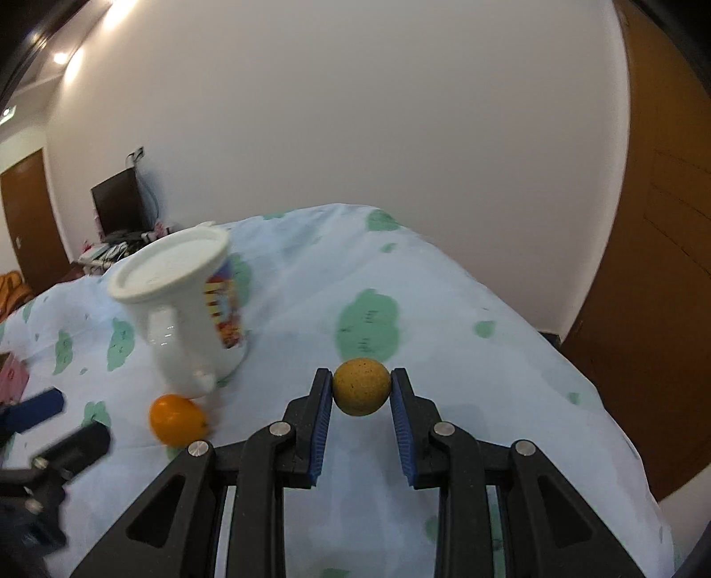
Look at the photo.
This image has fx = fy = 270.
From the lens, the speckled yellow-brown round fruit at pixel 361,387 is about 109 mm away.
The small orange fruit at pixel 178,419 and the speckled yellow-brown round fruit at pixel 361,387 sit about 125 mm from each other.
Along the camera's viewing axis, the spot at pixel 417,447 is 70 mm out.
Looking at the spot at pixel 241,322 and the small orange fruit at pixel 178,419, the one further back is the spot at pixel 241,322.
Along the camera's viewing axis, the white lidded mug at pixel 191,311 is 152 mm out.
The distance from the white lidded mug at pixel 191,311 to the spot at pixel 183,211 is 1556 mm.
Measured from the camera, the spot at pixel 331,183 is 1049 mm away.
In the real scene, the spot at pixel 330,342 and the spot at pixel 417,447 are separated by 130 mm, point to point.
